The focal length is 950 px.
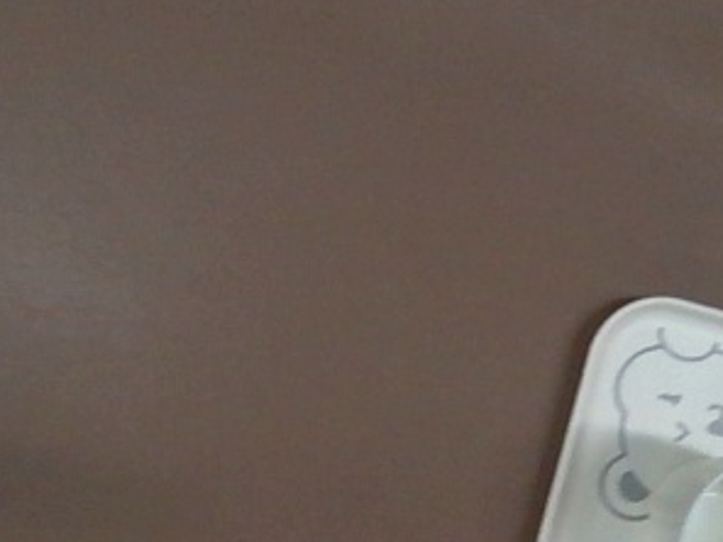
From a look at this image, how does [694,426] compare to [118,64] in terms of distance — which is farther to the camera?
[118,64]

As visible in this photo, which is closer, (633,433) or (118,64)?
(633,433)

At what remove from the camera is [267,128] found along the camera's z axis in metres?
0.459

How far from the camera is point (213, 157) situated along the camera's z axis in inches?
18.06

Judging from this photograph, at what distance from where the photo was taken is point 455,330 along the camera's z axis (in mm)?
446

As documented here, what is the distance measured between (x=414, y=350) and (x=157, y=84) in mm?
176

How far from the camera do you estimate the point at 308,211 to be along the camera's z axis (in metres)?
0.454

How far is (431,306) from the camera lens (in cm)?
44.8

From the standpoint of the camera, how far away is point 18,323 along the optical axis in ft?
1.485

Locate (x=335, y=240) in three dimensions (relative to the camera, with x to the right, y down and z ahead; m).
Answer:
(-0.012, -0.013, 0.452)

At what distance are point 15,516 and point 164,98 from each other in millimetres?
212

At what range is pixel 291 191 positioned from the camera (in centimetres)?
45.6

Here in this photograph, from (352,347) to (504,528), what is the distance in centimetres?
11.1

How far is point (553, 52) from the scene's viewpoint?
0.459 metres

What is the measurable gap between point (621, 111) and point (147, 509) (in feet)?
0.959

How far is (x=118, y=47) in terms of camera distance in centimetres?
46.6

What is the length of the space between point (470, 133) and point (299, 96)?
8.3 centimetres

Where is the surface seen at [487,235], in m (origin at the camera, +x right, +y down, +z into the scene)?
(0.059, -0.016, 0.450)

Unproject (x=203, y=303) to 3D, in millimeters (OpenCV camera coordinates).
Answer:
(-75, 16, 451)

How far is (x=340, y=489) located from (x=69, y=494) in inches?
5.11
